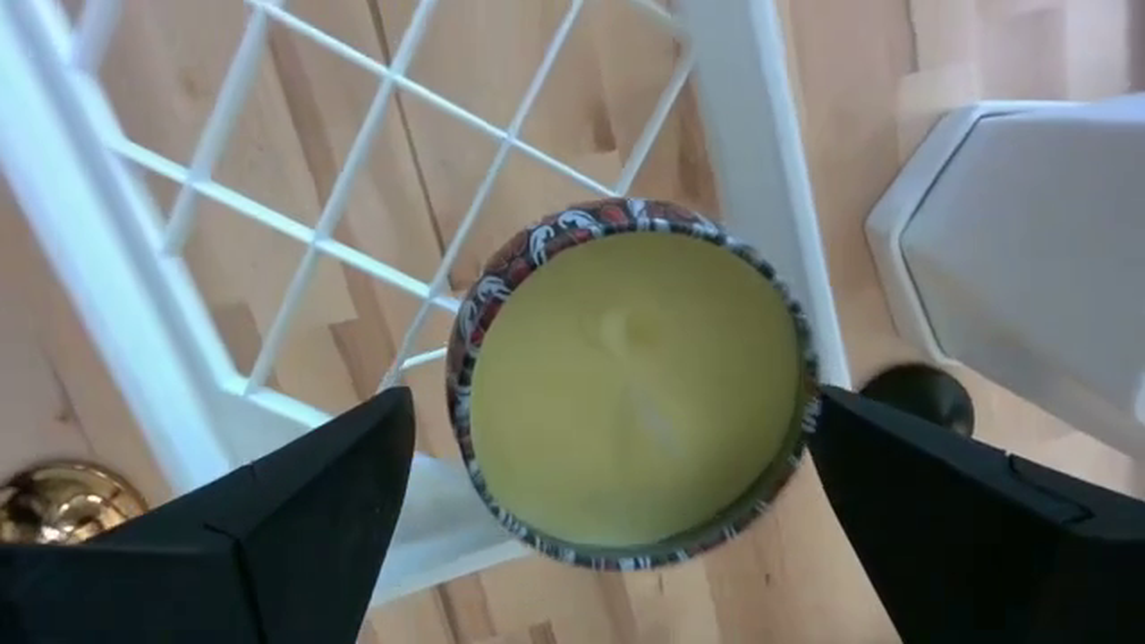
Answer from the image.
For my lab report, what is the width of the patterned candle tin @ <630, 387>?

About 6.1 centimeters.

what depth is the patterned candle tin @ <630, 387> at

About 10.4 centimeters.

